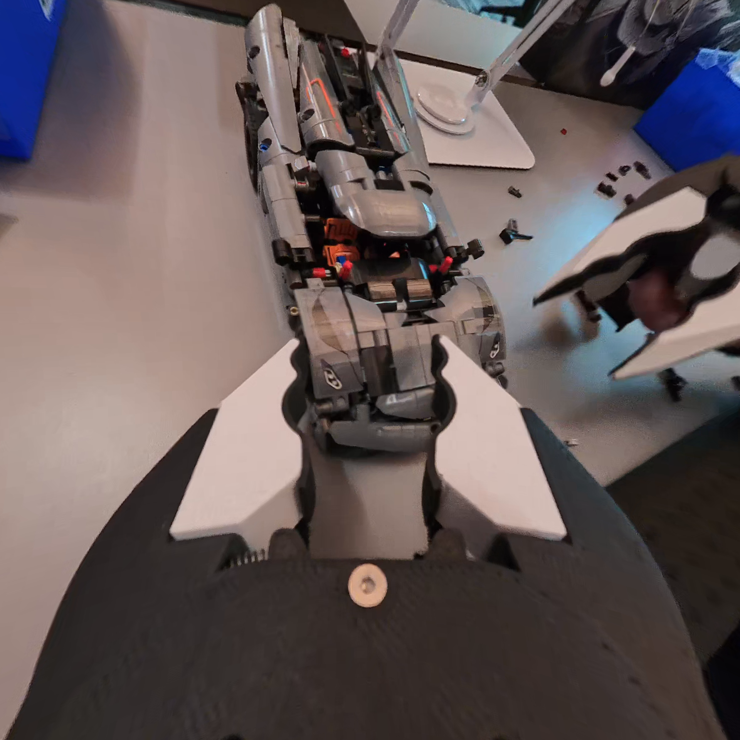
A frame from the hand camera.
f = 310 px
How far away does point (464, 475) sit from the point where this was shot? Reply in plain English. It's 7.1cm away.
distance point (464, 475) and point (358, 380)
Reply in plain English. It's about 8.7cm.
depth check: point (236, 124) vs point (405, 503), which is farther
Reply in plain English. My answer is point (236, 124).
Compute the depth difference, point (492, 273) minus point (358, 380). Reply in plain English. Roughly 13.0cm farther from the camera.
